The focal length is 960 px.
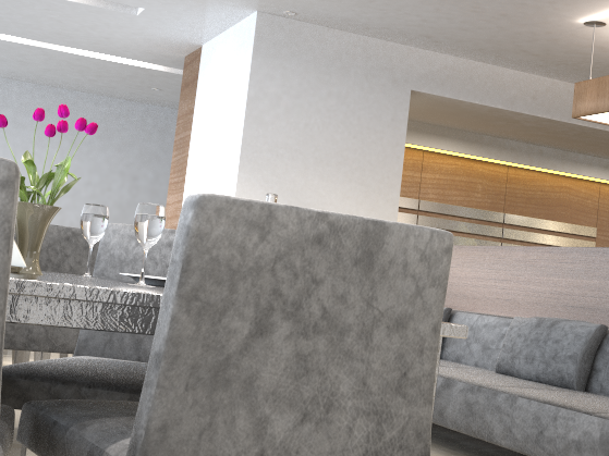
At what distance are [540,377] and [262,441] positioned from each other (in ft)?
11.3

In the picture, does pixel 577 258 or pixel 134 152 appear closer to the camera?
pixel 577 258

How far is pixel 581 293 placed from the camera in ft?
15.4

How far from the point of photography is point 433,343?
4.17 ft

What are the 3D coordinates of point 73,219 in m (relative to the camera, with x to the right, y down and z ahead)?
(-2.53, -0.10, 10.57)

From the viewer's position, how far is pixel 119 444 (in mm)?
1189

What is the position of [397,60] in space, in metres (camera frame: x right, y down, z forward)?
(0.68, -1.23, 7.01)

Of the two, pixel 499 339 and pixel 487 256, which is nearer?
pixel 499 339

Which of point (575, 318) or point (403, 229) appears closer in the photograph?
point (403, 229)

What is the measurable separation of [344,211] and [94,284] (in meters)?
5.53

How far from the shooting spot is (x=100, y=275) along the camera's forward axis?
221cm

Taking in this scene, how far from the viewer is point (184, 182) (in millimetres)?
7747

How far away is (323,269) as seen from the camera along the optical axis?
1.18 meters

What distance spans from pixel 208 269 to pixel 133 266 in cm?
112

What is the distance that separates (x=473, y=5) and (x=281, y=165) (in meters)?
1.69

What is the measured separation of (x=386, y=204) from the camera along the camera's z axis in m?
6.96

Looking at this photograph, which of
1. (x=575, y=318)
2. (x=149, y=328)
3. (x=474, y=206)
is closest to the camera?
(x=149, y=328)

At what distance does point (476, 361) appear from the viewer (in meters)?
5.10

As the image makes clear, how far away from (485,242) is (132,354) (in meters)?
6.93

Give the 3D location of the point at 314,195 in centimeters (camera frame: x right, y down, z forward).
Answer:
(7, -23, 674)

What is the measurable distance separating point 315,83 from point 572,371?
10.5 feet

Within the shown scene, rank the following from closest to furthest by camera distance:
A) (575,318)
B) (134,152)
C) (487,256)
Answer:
(575,318) → (487,256) → (134,152)

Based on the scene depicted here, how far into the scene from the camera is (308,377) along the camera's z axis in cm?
119
